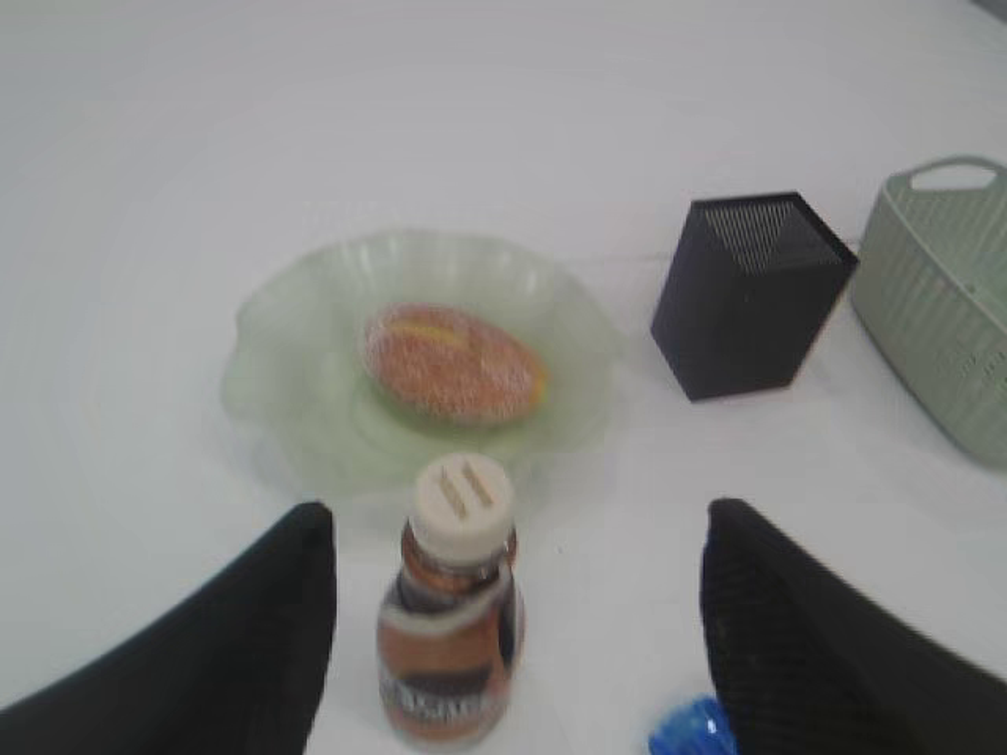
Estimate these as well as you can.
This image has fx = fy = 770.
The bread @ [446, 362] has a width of 6.0 centimetres.
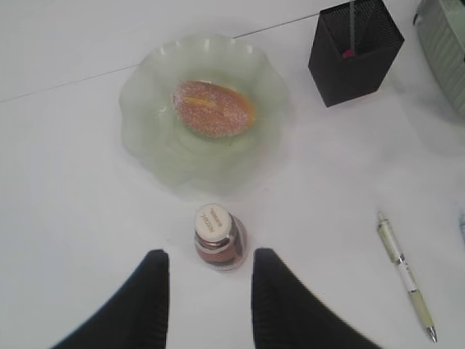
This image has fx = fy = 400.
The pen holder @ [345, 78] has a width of 12.2 centimetres.
